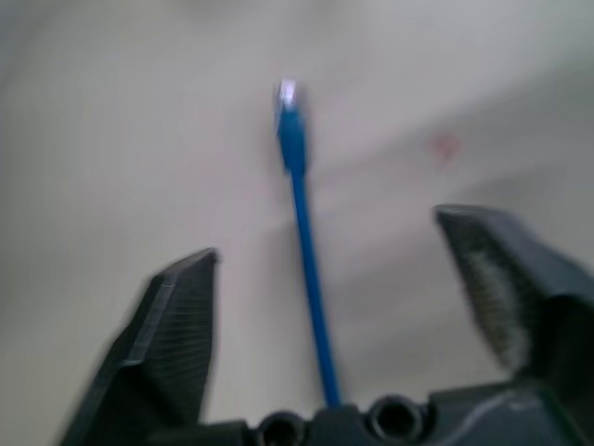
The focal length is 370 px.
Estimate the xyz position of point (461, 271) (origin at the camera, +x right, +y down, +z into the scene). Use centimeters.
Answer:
(4.2, 1.2, 9.0)

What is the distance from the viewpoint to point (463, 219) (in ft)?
0.284

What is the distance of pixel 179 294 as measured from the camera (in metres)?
0.078

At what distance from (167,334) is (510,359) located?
2.65 inches

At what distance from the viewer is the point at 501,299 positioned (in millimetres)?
72

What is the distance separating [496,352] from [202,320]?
2.57 inches

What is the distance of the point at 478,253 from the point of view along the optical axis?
0.080 m

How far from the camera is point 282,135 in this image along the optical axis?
0.510ft

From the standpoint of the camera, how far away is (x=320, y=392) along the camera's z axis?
124 millimetres

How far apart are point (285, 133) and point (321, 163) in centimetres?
2.0

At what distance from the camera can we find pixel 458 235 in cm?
9.0

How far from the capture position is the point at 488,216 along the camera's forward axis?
0.080m

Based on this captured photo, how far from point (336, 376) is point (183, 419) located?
65 mm

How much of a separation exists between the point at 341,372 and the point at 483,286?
2.45 inches

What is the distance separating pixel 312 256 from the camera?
14.1cm

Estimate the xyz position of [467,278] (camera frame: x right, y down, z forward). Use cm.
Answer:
(4.2, 1.3, 8.7)

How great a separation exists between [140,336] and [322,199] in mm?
97

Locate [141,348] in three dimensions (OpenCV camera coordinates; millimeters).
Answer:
(-26, 22, 64)
